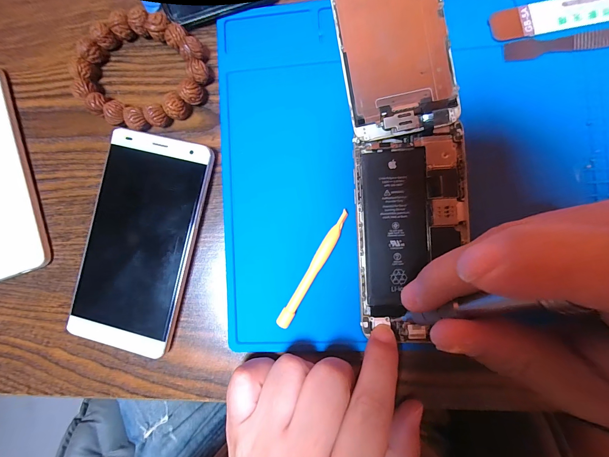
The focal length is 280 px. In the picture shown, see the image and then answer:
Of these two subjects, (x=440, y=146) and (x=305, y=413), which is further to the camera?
(x=440, y=146)

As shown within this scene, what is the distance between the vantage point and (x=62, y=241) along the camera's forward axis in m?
0.193

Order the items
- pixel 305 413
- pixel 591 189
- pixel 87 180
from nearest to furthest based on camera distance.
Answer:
pixel 305 413 < pixel 591 189 < pixel 87 180

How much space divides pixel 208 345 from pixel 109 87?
0.195 m

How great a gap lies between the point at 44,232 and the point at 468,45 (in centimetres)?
30.8

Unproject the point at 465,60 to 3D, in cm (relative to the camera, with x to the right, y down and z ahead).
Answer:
(10.0, -10.4, 17.7)

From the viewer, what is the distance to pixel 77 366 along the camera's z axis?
19.0cm

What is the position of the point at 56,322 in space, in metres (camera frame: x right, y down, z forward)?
(-0.177, 0.067, 0.193)

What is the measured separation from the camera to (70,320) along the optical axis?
0.595 feet

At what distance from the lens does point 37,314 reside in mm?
193

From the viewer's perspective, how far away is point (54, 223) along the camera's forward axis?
19.4 centimetres

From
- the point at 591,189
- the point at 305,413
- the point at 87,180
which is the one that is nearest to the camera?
the point at 305,413

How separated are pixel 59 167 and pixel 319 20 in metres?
0.207

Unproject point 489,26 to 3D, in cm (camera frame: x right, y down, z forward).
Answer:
(11.5, -12.6, 17.9)

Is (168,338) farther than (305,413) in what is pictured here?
Yes

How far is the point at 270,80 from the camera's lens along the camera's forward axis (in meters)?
0.190

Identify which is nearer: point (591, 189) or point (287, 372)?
point (287, 372)

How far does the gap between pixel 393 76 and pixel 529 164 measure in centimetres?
9.9

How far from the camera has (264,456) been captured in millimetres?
141

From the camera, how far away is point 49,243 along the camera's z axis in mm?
193

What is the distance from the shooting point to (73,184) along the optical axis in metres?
0.195

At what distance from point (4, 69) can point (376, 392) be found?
0.330 m

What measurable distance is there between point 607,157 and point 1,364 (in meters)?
0.425
